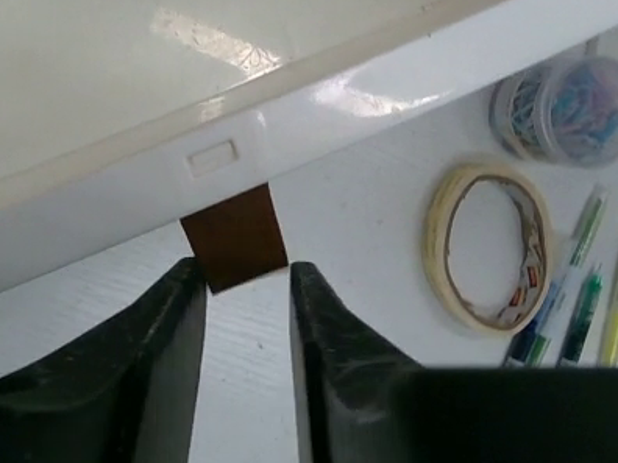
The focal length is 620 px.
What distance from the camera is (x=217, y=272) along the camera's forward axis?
0.14 metres

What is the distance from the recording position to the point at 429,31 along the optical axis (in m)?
0.12

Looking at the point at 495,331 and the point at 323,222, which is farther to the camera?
the point at 495,331

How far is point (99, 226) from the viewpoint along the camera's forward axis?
0.11 m

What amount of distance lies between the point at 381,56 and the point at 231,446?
30.3 centimetres

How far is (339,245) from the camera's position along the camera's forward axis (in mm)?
359

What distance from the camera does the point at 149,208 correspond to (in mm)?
108

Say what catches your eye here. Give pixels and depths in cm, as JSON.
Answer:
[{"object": "brown handle", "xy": [233, 239], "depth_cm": 13.2}]

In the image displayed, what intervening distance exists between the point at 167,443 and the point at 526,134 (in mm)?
297

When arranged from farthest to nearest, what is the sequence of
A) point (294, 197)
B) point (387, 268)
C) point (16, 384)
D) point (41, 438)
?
1. point (387, 268)
2. point (294, 197)
3. point (16, 384)
4. point (41, 438)

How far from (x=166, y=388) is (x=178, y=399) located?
0.042 feet

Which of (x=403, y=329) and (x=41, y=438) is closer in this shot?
(x=41, y=438)

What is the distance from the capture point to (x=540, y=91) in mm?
324

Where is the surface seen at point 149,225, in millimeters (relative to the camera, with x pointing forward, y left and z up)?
(109, 29, 1)

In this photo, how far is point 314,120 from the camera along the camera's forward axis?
0.371 feet

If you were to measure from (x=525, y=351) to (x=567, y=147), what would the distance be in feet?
0.45

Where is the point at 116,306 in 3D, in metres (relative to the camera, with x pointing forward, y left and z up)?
(0.332, 0.106, -0.041)

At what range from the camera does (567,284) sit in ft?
1.30
